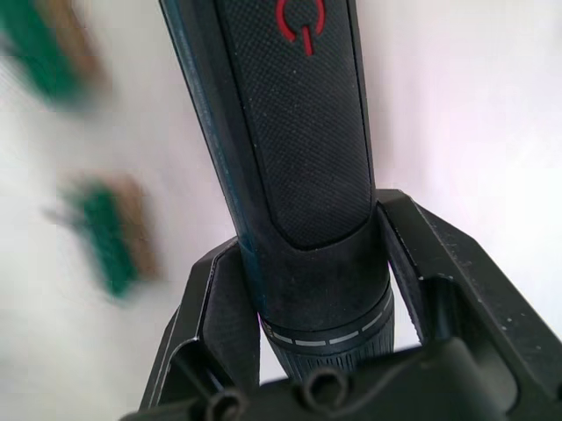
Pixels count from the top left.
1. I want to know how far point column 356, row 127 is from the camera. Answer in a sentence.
In this image, the depth of point column 356, row 127 is roughly 68 millimeters.
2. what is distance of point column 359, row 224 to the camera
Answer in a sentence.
The distance from the camera to point column 359, row 224 is 75 millimeters.
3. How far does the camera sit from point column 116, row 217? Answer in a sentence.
In camera coordinates, point column 116, row 217 has a depth of 129 millimeters.
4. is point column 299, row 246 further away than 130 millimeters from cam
no
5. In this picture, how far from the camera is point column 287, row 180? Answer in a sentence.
From the look of it, point column 287, row 180 is 66 millimeters from the camera.
